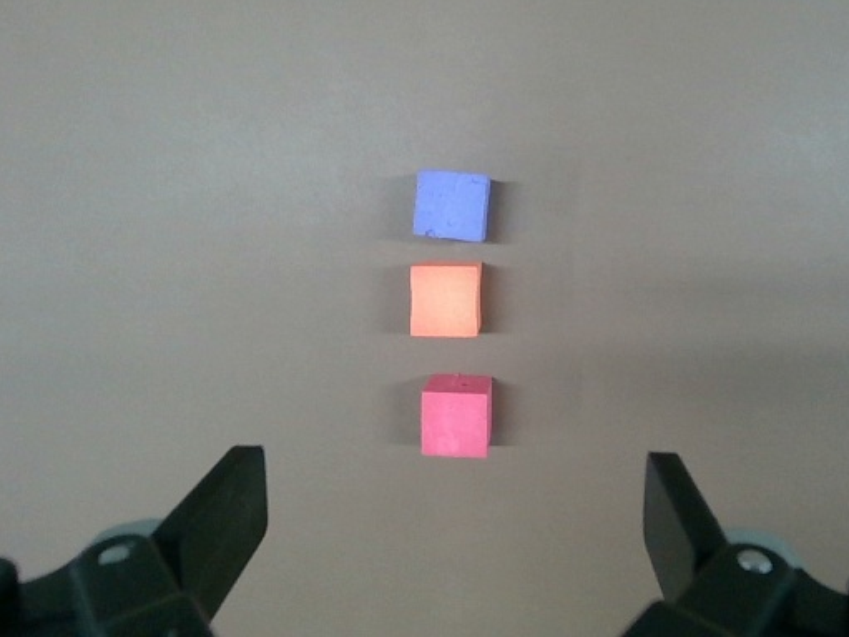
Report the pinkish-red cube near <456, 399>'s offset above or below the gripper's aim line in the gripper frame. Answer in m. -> 0.112m down.
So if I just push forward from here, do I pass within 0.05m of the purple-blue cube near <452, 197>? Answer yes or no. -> No.
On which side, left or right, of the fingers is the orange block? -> Left.
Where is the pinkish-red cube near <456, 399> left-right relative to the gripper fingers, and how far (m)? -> 0.027m to the left.
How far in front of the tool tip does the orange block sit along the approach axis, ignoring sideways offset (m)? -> Around 0.405m.
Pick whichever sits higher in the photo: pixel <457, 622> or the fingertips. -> The fingertips.
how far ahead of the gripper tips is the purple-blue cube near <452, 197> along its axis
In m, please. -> Around 0.410m.
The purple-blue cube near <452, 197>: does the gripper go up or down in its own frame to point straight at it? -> Up.
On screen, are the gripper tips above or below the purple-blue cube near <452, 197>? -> Below.
